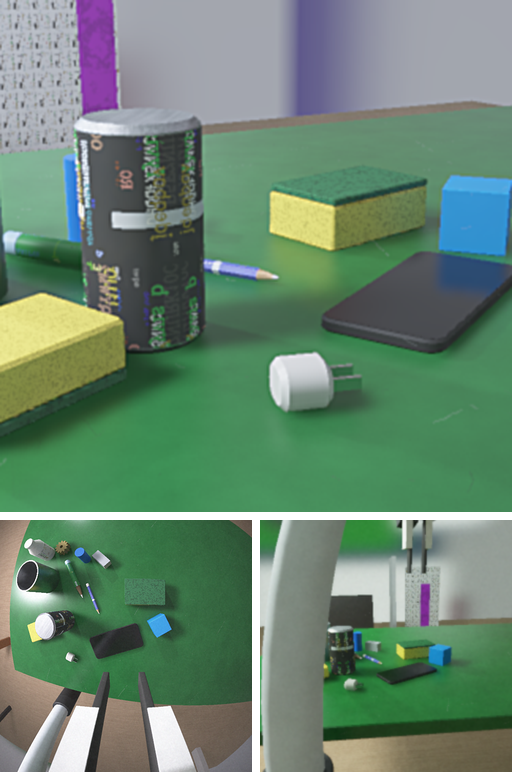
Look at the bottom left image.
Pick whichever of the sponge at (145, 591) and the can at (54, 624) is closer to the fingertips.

the can

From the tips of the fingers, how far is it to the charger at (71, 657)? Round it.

About 12 inches.

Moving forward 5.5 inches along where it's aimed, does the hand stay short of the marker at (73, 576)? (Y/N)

Y

